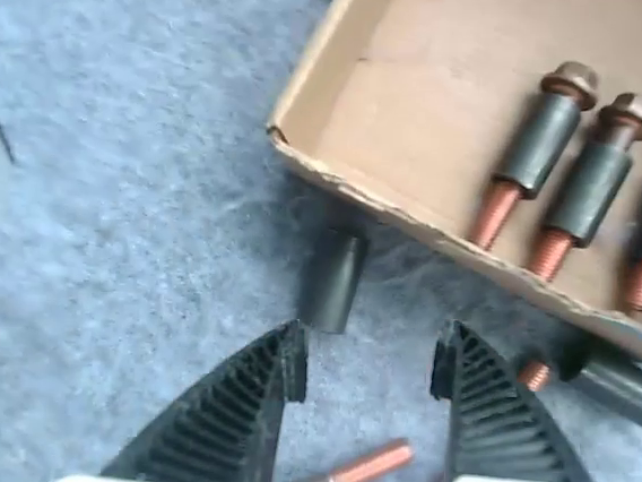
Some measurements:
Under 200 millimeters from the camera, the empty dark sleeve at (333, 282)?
yes
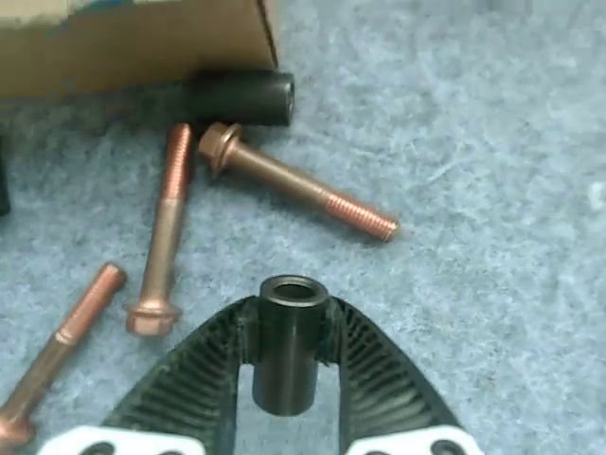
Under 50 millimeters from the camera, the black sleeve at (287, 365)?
no
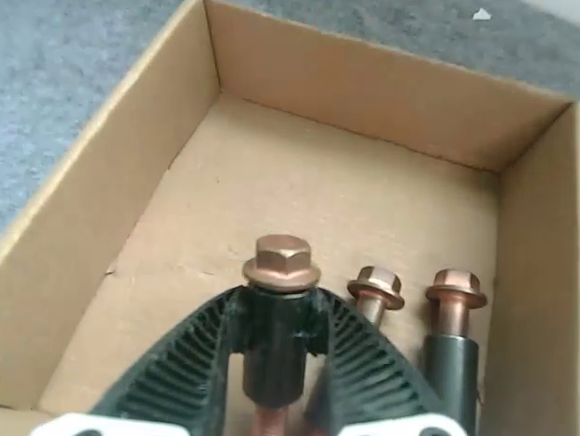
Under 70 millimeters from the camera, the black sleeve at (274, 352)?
no
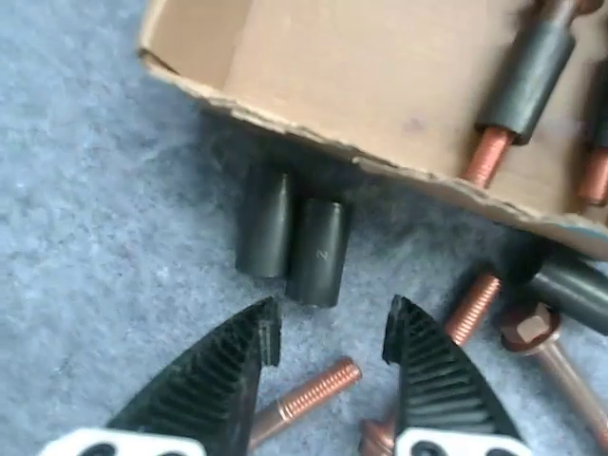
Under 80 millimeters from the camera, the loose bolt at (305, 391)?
no
